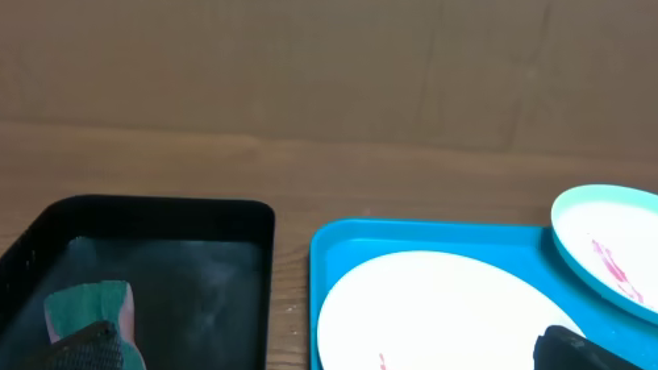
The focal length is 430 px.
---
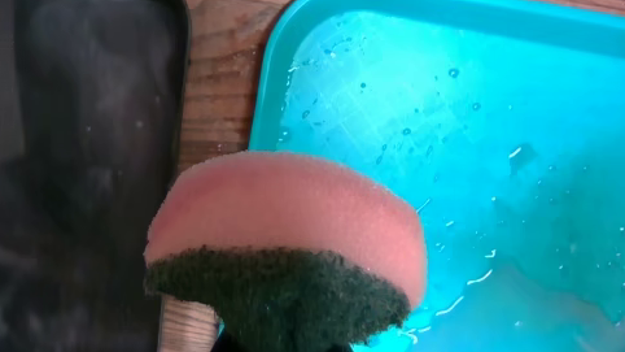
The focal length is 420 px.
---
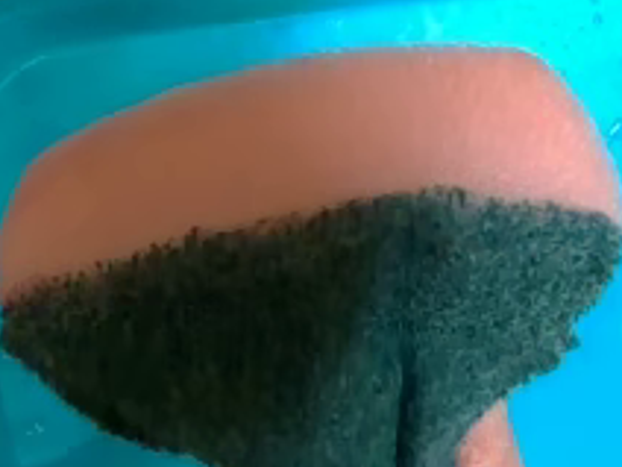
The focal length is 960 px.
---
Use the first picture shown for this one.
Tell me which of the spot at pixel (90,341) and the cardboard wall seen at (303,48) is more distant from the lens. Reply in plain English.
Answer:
the cardboard wall seen at (303,48)
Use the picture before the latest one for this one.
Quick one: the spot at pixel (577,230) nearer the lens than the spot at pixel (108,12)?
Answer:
no
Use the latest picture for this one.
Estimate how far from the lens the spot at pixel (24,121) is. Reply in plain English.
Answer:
That's 21.9 cm.
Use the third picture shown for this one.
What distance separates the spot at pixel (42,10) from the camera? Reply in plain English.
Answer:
20.2 cm.
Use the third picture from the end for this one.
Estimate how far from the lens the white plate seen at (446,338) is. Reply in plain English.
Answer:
Its depth is about 30.6 cm.
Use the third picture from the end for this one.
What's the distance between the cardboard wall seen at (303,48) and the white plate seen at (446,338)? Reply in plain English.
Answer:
Just about 40.9 cm.
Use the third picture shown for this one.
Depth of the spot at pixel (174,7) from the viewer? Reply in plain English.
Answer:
About 20.9 cm.
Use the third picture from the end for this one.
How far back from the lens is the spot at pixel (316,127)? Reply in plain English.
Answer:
The spot at pixel (316,127) sits about 61.7 cm away.
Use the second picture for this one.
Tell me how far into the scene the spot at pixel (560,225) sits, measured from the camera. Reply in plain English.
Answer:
Approximately 24.6 cm.
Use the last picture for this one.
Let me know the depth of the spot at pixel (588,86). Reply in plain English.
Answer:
The spot at pixel (588,86) sits about 22.5 cm away.
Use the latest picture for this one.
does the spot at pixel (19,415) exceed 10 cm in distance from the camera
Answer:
yes
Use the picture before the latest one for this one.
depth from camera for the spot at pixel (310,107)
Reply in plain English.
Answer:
The spot at pixel (310,107) sits about 21.8 cm away.
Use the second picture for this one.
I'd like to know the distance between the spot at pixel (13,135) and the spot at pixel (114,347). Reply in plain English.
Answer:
I get 13.1 cm.
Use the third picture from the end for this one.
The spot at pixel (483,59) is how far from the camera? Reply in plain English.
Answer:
Its depth is about 58.3 cm.
